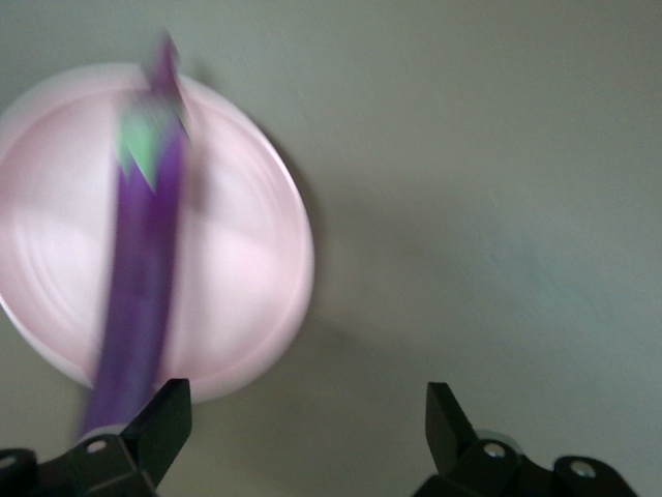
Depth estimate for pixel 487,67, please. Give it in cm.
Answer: About 24.4 cm.
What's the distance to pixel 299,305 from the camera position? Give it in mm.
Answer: About 253 mm.
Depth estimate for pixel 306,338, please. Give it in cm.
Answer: About 28.2 cm.
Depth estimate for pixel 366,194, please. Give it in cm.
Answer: About 26.0 cm.
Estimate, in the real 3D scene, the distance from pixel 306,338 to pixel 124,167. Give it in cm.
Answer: About 15.7 cm.
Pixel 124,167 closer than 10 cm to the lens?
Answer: No.
